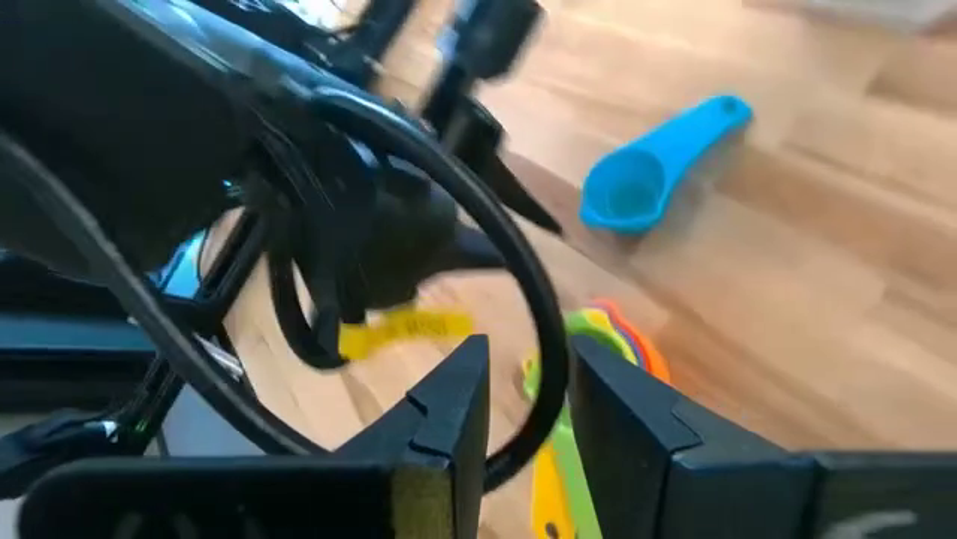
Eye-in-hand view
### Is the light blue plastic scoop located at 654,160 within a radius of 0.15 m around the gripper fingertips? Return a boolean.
False

